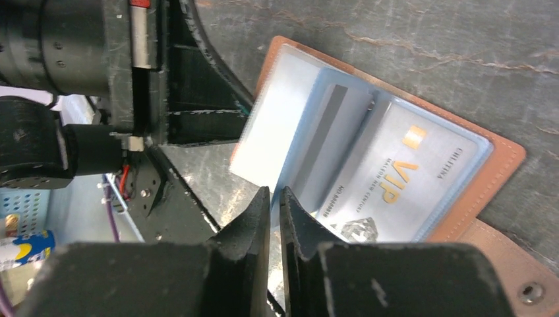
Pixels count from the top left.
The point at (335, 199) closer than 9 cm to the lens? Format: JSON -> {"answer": false}
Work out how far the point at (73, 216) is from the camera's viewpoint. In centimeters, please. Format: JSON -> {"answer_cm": 53.7}
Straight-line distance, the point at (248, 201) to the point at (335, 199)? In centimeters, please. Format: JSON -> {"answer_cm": 8.9}
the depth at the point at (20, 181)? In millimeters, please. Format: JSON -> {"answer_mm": 269}
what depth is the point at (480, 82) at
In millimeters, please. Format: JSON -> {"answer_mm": 143}
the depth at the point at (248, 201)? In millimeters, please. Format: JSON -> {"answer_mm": 250}
